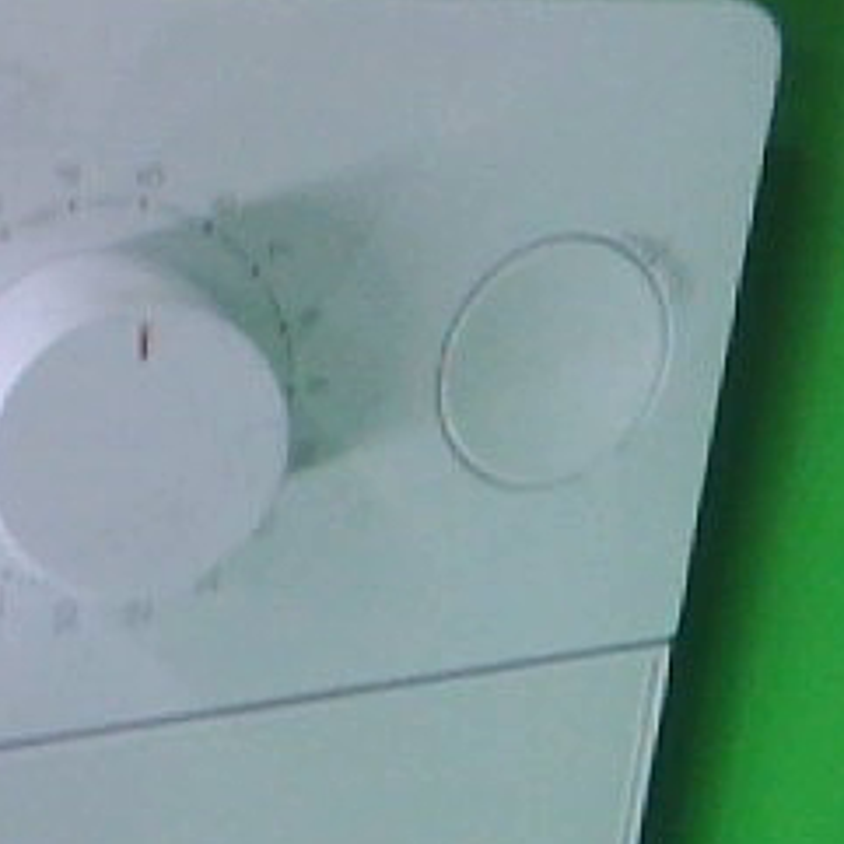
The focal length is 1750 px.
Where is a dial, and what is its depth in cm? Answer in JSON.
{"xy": [124, 425], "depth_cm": 19.9}
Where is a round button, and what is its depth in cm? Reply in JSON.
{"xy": [562, 344], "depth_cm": 23.5}
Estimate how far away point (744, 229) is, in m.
0.239
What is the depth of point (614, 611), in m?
0.260
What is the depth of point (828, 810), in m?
0.259
